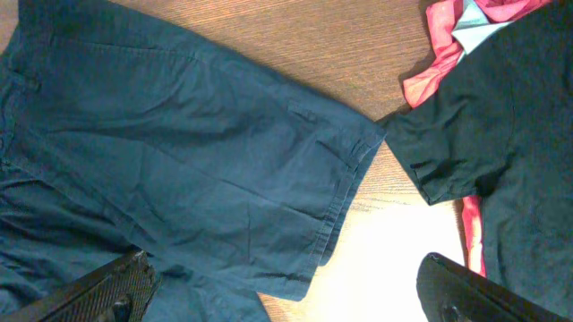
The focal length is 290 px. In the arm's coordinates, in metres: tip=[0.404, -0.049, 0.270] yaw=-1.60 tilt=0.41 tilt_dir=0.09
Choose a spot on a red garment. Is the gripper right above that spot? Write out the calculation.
Red garment: at (448, 54)
Where the gripper would land: (296, 183)
Error right in the image ≈ 0.179 m
Error up in the image ≈ 0.156 m
Image right, in the arm's axes = (cos(yaw), sin(yaw)) = (cos(-1.60), sin(-1.60)) = (-0.029, -1.000)
Image up, in the arm's axes = (-sin(yaw), cos(yaw)) = (1.000, -0.029)
Move = error right × image right + error up × image up = 0.179 × (-0.029, -1.000) + 0.156 × (1.000, -0.029) = (0.151, -0.184) m
Goal = tip + move = (0.404, -0.049) + (0.151, -0.184) = (0.555, -0.233) m
Distance to move = √(0.151² + (-0.184)²) = 0.238 m
Lined up (within 0.02 m)? 0.238 ≥ 0.02, so no
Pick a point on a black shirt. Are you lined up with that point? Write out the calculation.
Black shirt: at (501, 134)
Where the gripper would land: (296, 183)
Error right in the image ≈ 0.242 m
Error up in the image ≈ 0.061 m
Image right, in the arm's axes = (cos(yaw), sin(yaw)) = (cos(-1.60), sin(-1.60)) = (-0.029, -1.000)
Image up, in the arm's axes = (-sin(yaw), cos(yaw)) = (1.000, -0.029)
Move = error right × image right + error up × image up = 0.242 × (-0.029, -1.000) + 0.061 × (1.000, -0.029) = (0.054, -0.244) m
Goal = tip + move = (0.404, -0.049) + (0.054, -0.244) = (0.458, -0.293) m
Distance to move = √(0.054² + (-0.244)²) = 0.250 m
Lined up (within 0.02 m)? 0.250 ≥ 0.02, so no
